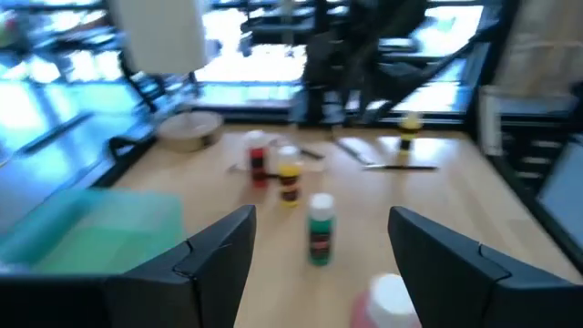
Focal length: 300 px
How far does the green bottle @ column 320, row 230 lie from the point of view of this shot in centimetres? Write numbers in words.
thirty-five centimetres
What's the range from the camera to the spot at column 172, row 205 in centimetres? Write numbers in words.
forty centimetres
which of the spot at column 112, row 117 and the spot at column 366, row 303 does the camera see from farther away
the spot at column 112, row 117
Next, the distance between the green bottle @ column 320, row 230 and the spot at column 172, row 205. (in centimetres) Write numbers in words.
twenty centimetres
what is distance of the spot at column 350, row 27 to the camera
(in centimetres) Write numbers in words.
thirty-seven centimetres
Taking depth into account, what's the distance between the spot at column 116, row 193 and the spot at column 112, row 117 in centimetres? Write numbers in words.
two hundred ninety centimetres
